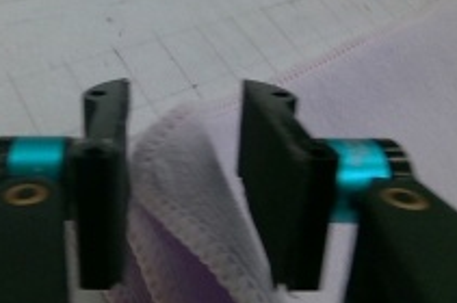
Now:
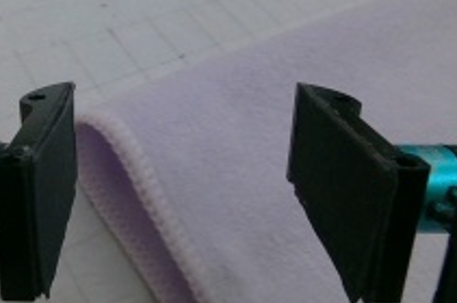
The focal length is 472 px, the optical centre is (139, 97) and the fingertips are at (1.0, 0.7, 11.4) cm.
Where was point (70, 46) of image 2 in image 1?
[71, 70]
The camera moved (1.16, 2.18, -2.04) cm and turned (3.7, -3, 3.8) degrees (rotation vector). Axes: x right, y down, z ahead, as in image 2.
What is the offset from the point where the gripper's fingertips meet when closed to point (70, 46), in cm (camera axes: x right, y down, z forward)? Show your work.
In image 1: (71, 70)
Lens distortion: small
Corrected for the turn = (71, 70) rotated by (-3.7, 3, -3.8) degrees = (96, 104)
Disparity in y = 104 - 46 = 58 px
Pixels from centre = 104 - 97 = 7 px
Depth = (focal length * move down - pixels from centre * move ahead) / disparity = (472 * 2.18 - 7 * (-2.04)) / 58 = (1028.96 - (-14.28)) / 58 = 1043.24 / 58 = 18.0 cm
Right of the camera = (x - centre x) * depth / focal length = (70 - 139) * 18.0 / 472 = -2.6 cm
Down from the camera = (y - centre y) * depth / focal length = (46 - 97) * 18.0 / 472 = -1.9 cm
Offset = (right, down, depth) - fingertips = (-2.6, -1.9, 18.0) - (1.0, 0.7, 11.4) = (-3.6, -2.6, 6.6) cm
Between the fingers? no
